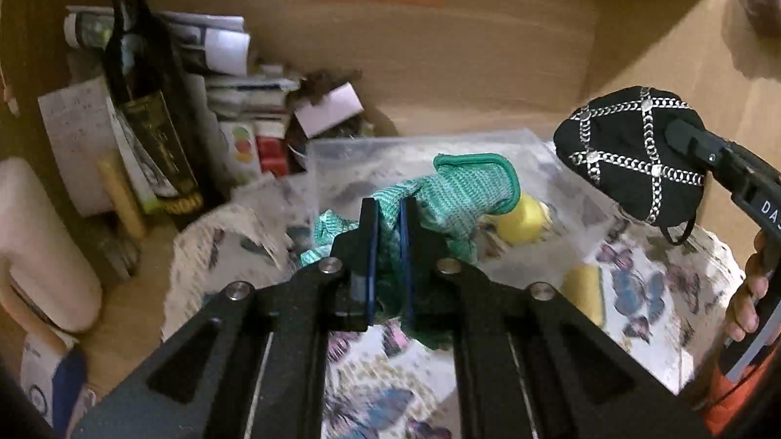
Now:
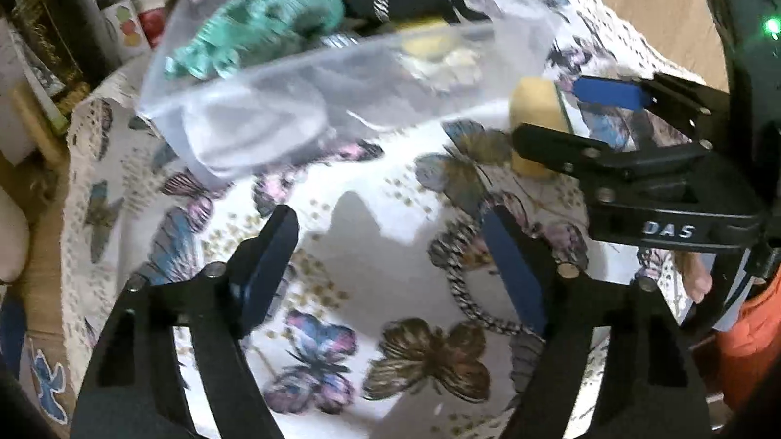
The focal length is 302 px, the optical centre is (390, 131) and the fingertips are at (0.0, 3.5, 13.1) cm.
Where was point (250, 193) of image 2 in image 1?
[380, 339]
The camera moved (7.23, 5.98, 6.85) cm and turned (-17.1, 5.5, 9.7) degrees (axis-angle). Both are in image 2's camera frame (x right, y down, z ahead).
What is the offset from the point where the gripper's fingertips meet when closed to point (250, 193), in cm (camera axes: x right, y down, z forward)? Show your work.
In image 1: (380, 339)
Lens distortion: too large to triangulate
Estimated depth ≈ 15.4 cm
Right of the camera ≈ -7.8 cm
Down from the camera ≈ 3.5 cm
From the fingertips = (right, down, depth) - fingertips = (-7.8, 3.5, 15.4) - (0.0, 3.5, 13.1) = (-7.8, 0.0, 2.3) cm
Is that point where the fingertips would close? no
